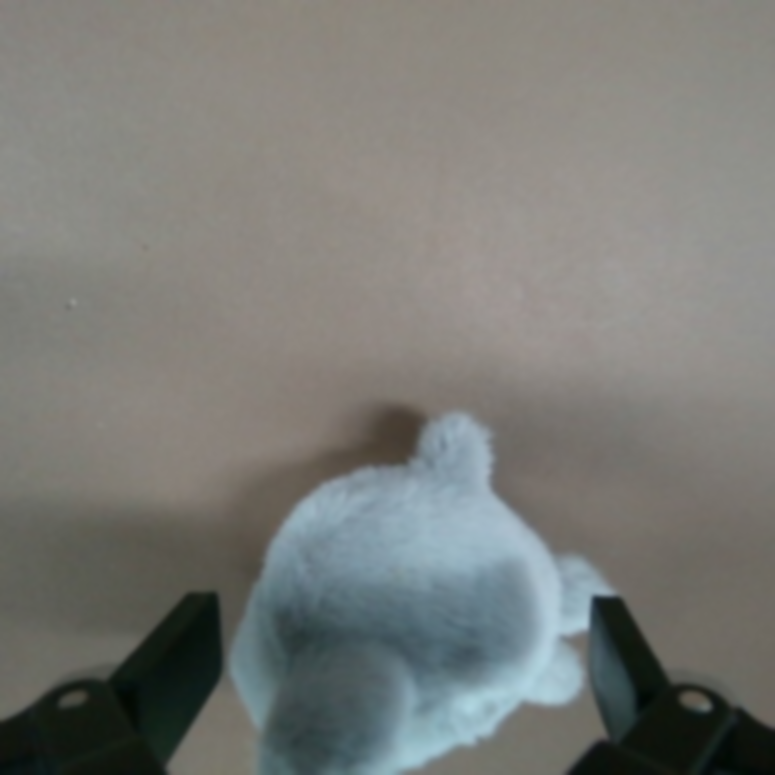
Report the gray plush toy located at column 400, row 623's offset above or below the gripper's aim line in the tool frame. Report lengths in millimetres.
up: 12
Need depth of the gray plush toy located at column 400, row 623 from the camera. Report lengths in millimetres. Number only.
142
